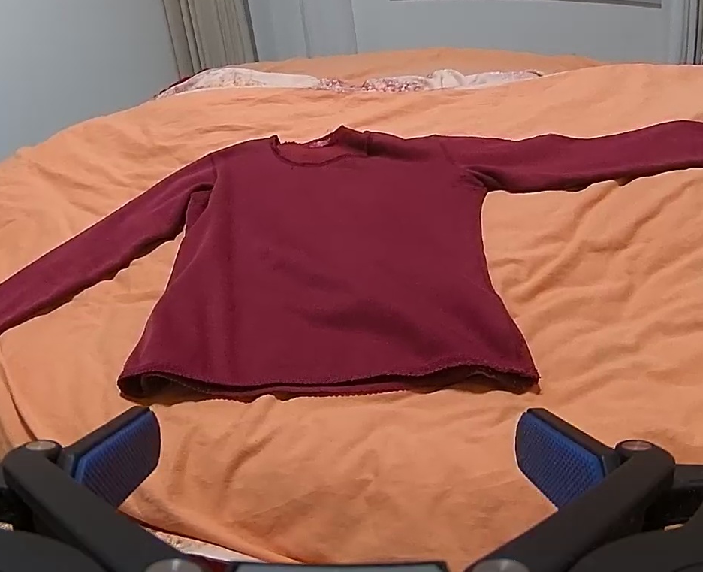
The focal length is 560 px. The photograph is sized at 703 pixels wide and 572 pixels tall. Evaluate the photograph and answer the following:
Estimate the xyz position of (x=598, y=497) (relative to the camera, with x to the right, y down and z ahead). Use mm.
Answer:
(37, 32, 74)

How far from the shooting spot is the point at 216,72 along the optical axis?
1.19m

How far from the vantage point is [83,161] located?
3.189 feet

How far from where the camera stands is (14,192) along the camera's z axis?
90.1cm

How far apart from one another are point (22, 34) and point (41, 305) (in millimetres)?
2176

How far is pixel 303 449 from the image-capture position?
1.307ft

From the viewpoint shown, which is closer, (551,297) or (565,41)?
(551,297)

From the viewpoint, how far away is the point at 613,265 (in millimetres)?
523

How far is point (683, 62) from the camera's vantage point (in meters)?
2.29

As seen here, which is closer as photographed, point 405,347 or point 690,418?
point 690,418

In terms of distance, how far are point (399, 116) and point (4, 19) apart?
2110 millimetres

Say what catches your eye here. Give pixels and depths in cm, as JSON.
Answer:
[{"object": "orange duvet", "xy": [671, 358], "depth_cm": 39.8}]

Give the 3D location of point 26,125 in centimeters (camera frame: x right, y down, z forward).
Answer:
(-147.8, -73.4, 218.6)

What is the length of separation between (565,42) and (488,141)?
2.29 m

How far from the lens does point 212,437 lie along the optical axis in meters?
0.42

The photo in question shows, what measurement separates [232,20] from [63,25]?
1060 millimetres

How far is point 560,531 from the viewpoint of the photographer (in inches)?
2.61

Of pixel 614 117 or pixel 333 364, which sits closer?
pixel 333 364
